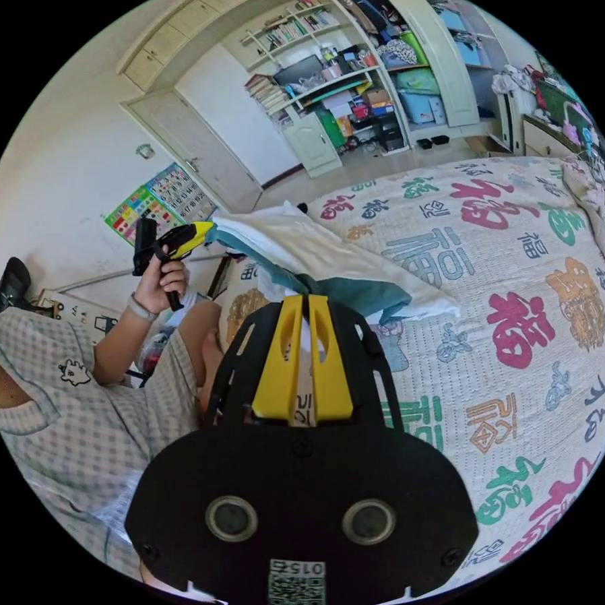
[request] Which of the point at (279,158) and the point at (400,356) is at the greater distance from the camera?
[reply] Between the point at (279,158) and the point at (400,356), the one lying at greater depth is the point at (279,158).
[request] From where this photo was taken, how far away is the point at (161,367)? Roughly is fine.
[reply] The depth of the point at (161,367) is 400 mm.
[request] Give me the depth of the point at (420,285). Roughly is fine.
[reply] In this image, the depth of the point at (420,285) is roughly 262 mm.
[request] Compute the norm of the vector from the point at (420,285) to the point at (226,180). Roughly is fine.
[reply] A straight line from the point at (420,285) to the point at (226,180) would be 2409 mm long.
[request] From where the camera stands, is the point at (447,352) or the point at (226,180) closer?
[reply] Between the point at (447,352) and the point at (226,180), the one more in the foreground is the point at (447,352).
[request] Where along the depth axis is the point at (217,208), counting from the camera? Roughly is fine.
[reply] The scene depth at the point at (217,208) is 1744 mm.
